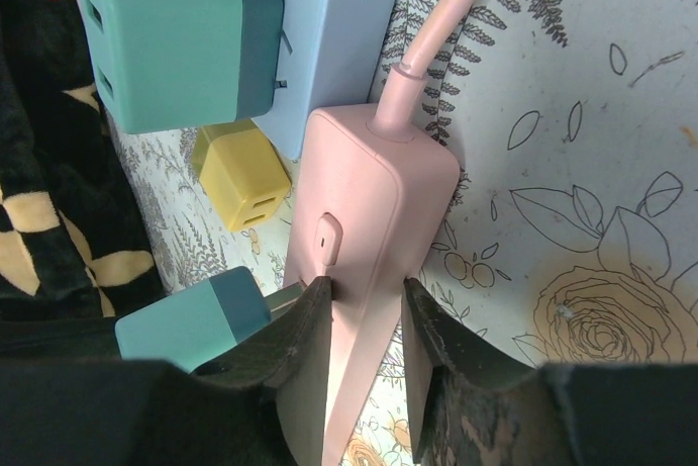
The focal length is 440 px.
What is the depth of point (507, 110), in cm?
11.2
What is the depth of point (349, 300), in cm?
14.3
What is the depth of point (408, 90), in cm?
11.4
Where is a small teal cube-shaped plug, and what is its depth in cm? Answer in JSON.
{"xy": [183, 39], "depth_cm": 10.9}
